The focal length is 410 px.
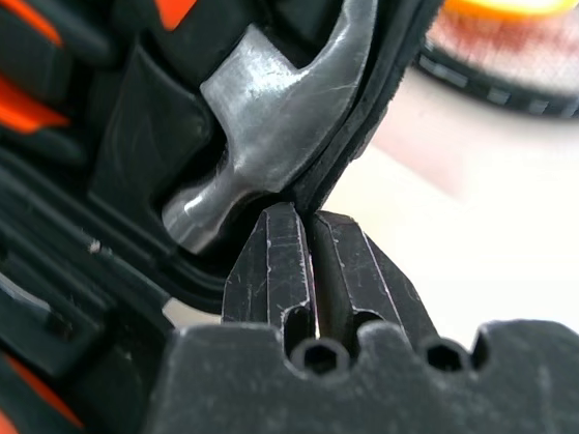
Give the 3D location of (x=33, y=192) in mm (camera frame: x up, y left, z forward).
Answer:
(9, 89, 138)

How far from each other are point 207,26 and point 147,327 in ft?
0.32

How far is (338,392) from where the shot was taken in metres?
0.05

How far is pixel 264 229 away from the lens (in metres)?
0.09

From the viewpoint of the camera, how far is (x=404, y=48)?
8.0 centimetres

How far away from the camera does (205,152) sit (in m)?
0.10

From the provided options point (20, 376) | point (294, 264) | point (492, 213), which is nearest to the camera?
point (294, 264)

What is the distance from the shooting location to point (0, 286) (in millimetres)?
130

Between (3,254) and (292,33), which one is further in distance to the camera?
(3,254)

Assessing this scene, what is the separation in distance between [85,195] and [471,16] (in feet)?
0.93

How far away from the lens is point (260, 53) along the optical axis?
0.09 meters

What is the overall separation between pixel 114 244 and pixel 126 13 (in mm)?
69

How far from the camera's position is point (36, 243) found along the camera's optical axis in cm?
13.6

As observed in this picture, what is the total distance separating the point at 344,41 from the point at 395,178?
0.14 metres

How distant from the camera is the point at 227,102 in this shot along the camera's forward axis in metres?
0.10

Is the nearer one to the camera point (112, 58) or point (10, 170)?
point (112, 58)

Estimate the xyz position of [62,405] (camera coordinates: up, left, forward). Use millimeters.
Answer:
(-59, 71, 125)

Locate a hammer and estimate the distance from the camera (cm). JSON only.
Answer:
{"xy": [280, 125], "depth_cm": 9.0}
